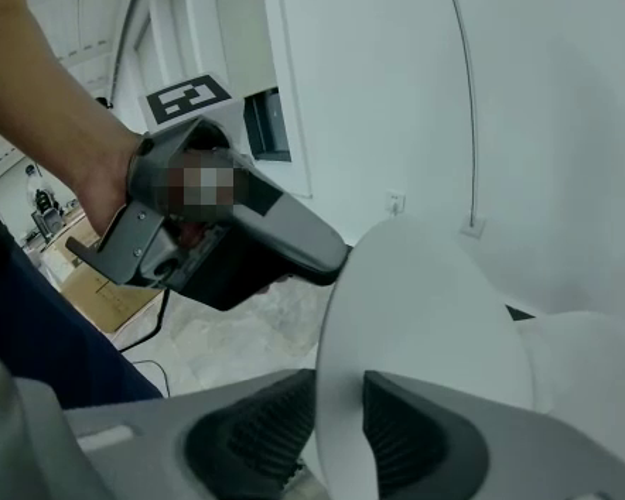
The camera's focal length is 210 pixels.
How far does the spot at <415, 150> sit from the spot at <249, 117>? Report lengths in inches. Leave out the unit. 60.1
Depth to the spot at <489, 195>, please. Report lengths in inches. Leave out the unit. 23.8
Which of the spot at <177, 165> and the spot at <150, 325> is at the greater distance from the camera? spot at <150, 325>
